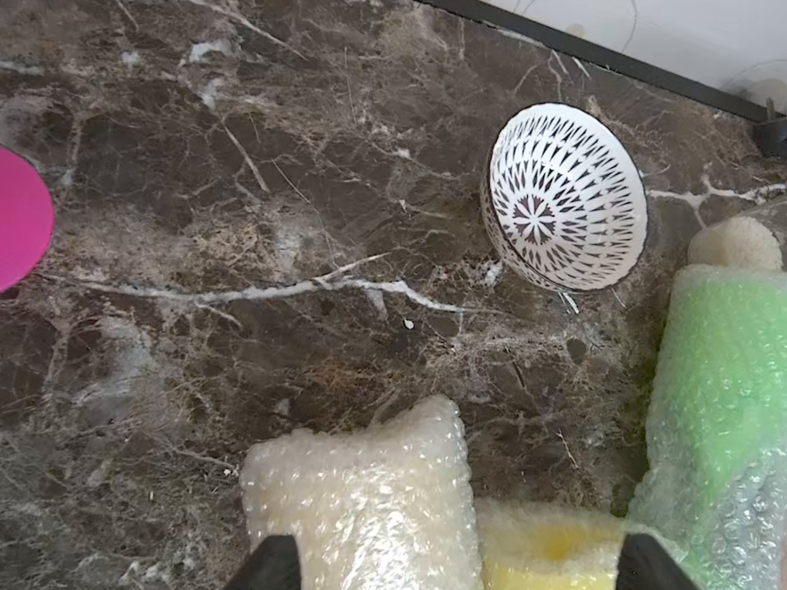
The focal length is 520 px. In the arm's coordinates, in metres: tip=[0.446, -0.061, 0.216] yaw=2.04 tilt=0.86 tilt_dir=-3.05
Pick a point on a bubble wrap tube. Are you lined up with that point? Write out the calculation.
Bubble wrap tube: at (757, 338)
Spot straight below the gripper: (338, 507)
Error right in the image ≈ 0.247 m
Error up in the image ≈ 0.078 m
Image right, in the arm's axes = (cos(yaw), sin(yaw)) = (cos(2.04), sin(2.04)) = (-0.452, 0.892)
Image up, in the arm's axes = (-sin(yaw), cos(yaw)) = (-0.892, -0.452)
Move = error right * image right + error up * image up = 0.247 * (-0.452, 0.892) + 0.078 * (-0.892, -0.452) = (-0.181, 0.185) m
Goal = tip + move = (0.446, -0.061) + (-0.181, 0.185) = (0.265, 0.124) m
Distance to move = sqrt((-0.181)^2 + 0.185^2) = 0.259 m
Lined up (within 0.02 m)? 0.259 >= 0.02, so no
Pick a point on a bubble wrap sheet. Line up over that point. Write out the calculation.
Bubble wrap sheet: at (550, 549)
Spot straight below the gripper: (338, 507)
Error right in the image ≈ 0.103 m
Error up in the image ≈ -0.022 m
Image right, in the arm's axes = (cos(yaw), sin(yaw)) = (cos(2.04), sin(2.04)) = (-0.452, 0.892)
Image up, in the arm's axes = (-sin(yaw), cos(yaw)) = (-0.892, -0.452)
Move = error right * image right + error up * image up = 0.103 * (-0.452, 0.892) + (-0.022) * (-0.892, -0.452) = (-0.027, 0.102) m
Goal = tip + move = (0.446, -0.061) + (-0.027, 0.102) = (0.419, 0.041) m
Distance to move = sqrt((-0.027)^2 + 0.102^2) = 0.106 m
Lined up before the move (within 0.02 m)? 0.106 >= 0.02, so no
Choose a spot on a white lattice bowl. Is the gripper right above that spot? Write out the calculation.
White lattice bowl: at (560, 186)
Spot straight below the gripper: (338, 507)
Error right in the image ≈ 0.153 m
Error up in the image ≈ 0.182 m
Image right, in the arm's axes = (cos(yaw), sin(yaw)) = (cos(2.04), sin(2.04)) = (-0.452, 0.892)
Image up, in the arm's axes = (-sin(yaw), cos(yaw)) = (-0.892, -0.452)
Move = error right * image right + error up * image up = 0.153 * (-0.452, 0.892) + 0.182 * (-0.892, -0.452) = (-0.231, 0.054) m
Goal = tip + move = (0.446, -0.061) + (-0.231, 0.054) = (0.215, -0.007) m
Distance to move = sqrt((-0.231)^2 + 0.054^2) = 0.237 m
Lined up (within 0.02 m)? 0.237 >= 0.02, so no
